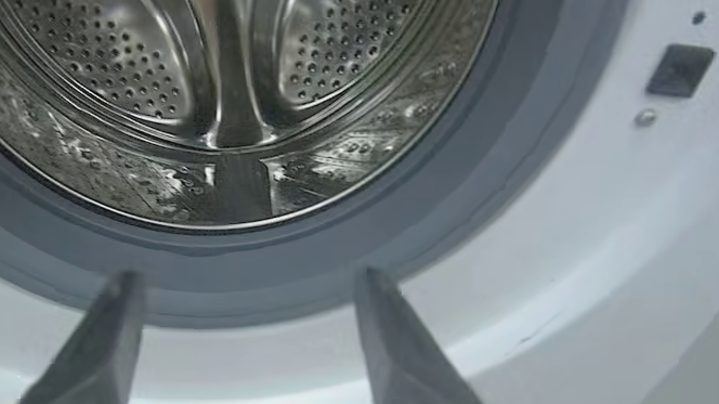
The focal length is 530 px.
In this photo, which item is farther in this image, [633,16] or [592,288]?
[592,288]

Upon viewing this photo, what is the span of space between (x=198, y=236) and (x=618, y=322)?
257mm

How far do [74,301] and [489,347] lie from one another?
0.242 meters

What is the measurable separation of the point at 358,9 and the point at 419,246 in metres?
0.435

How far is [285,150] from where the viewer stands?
2.174ft

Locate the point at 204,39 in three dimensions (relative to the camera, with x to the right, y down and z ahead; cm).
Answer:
(-18.0, -19.0, 61.8)

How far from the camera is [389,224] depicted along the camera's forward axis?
0.303 meters

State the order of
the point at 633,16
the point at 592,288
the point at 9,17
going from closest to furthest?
the point at 633,16 < the point at 592,288 < the point at 9,17

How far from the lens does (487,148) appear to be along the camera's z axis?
0.270 meters

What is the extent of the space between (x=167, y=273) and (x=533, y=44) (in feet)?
0.718

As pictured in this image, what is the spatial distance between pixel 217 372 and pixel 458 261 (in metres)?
0.160

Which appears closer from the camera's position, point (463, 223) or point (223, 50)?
point (463, 223)

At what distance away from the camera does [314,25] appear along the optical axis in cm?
64.6

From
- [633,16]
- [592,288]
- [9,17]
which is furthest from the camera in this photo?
[9,17]

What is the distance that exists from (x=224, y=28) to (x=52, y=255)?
42.9cm

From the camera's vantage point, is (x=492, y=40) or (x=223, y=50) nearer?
(x=492, y=40)

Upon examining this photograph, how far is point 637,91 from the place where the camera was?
264 mm

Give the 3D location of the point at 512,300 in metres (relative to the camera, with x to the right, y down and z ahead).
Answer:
(0.088, 0.058, 0.324)

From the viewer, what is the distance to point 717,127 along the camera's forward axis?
0.898 ft

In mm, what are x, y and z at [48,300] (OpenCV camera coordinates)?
(-171, 54, 268)

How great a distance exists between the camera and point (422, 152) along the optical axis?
32.3 cm

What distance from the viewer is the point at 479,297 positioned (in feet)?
1.055

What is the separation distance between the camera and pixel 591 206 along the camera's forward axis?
0.974 feet
